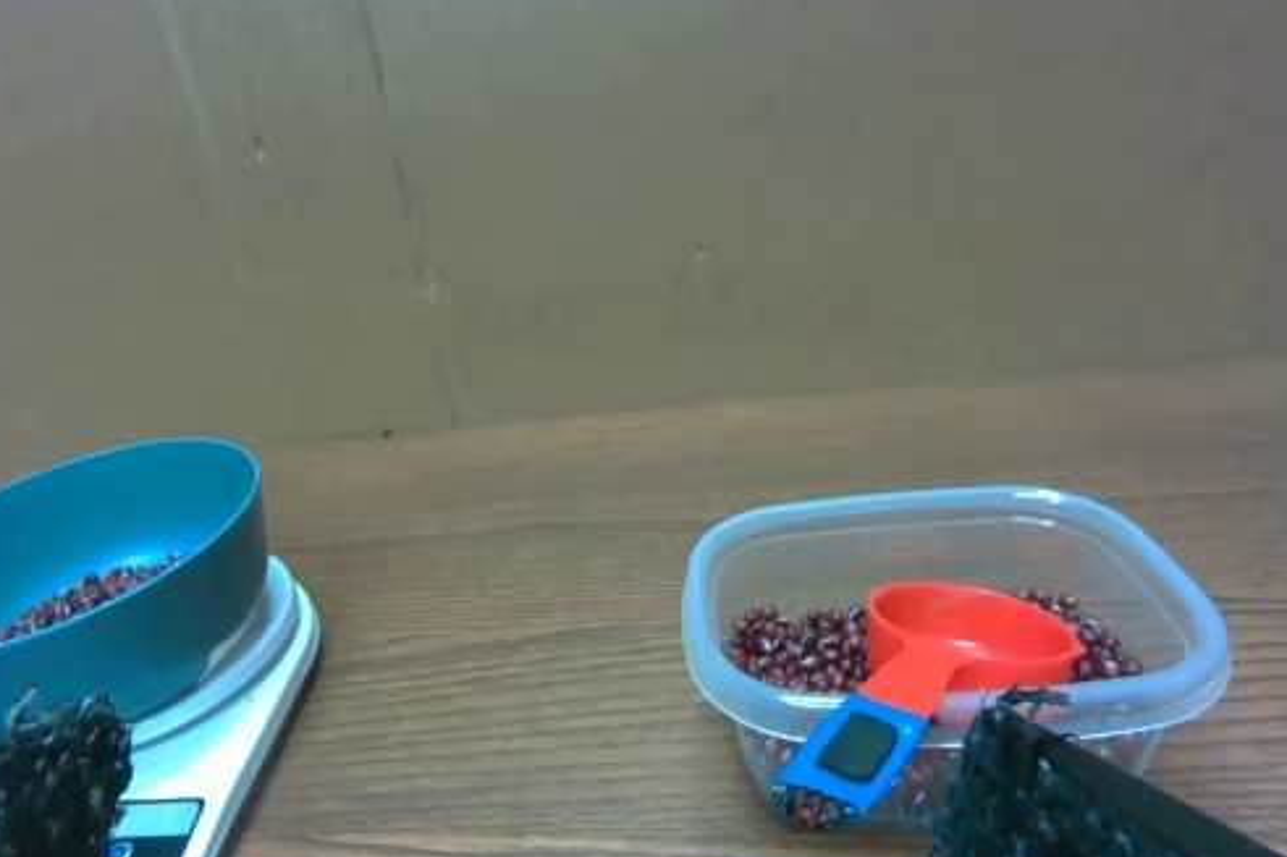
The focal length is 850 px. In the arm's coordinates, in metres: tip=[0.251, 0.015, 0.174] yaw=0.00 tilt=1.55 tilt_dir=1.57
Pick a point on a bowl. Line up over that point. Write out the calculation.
Bowl: pixel (51, 580)
Going straight down, the gripper lands: below the picture
Error right in the picture: about -0.275 m
Error up in the picture: about 0.280 m
Picture right, in the arm's axes = (cos(yaw), sin(yaw)) = (cos(0.00), sin(0.00)) = (1.000, 0.000)
Picture up, in the arm's axes = (-sin(yaw), cos(yaw)) = (0.000, 1.000)
Move = error right * picture right + error up * picture up = -0.275 * (1.000, 0.000) + 0.280 * (0.000, 1.000) = (-0.275, 0.280) m
New position = tip + move = (0.251, 0.015) + (-0.275, 0.280) = (-0.024, 0.295) m
Length of the move = sqrt((-0.275)^2 + 0.280^2) = 0.392 m
Lined up before the move (within 0.02 m)? 0.392 >= 0.02, so no
